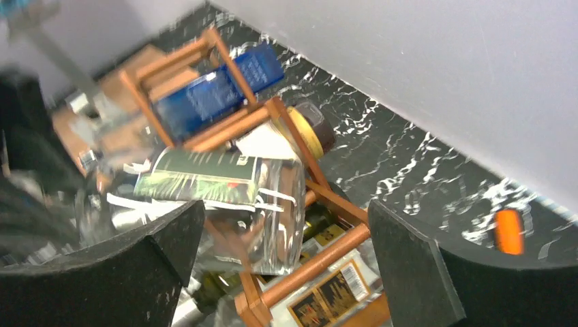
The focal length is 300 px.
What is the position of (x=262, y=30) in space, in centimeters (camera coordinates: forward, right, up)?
(77.6, -7.0, 35.7)

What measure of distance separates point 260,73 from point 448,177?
359mm

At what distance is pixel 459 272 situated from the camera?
71 millimetres

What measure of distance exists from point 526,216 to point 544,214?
0.071 ft

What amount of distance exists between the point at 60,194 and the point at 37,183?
0.60 inches

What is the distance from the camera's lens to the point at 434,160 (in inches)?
20.57

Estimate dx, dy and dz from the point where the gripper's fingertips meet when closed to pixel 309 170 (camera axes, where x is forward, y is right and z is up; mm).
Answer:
(181, 24, 14)

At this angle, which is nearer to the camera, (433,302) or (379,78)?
(433,302)

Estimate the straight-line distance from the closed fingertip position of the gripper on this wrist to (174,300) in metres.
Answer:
0.065

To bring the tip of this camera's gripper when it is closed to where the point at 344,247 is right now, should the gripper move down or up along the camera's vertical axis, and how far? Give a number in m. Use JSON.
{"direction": "down", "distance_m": 0.044}

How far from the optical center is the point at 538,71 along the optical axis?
1.123 ft

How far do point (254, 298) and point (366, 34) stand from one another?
48.4 centimetres

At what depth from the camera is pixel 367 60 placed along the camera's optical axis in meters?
0.561

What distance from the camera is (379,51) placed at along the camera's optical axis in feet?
1.718

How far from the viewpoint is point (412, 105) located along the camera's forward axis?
21.11 inches

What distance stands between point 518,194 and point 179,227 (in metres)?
0.533

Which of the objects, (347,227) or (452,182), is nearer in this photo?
(347,227)

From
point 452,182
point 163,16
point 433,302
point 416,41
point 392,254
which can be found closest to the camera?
point 433,302

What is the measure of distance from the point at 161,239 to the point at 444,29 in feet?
1.490

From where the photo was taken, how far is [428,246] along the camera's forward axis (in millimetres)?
86

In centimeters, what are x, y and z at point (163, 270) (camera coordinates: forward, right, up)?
(10.0, -4.3, -3.5)

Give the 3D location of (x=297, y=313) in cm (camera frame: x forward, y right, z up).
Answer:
(25.9, 0.7, -12.9)

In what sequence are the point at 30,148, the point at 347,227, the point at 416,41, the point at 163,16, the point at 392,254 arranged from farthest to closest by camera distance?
the point at 163,16
the point at 416,41
the point at 347,227
the point at 30,148
the point at 392,254

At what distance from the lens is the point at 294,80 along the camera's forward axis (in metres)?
0.631

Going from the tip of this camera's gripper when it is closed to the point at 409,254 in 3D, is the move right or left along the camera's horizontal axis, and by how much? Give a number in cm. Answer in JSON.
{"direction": "right", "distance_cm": 4.2}

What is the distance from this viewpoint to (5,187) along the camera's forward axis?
20.1 cm

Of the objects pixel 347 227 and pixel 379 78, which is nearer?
pixel 347 227
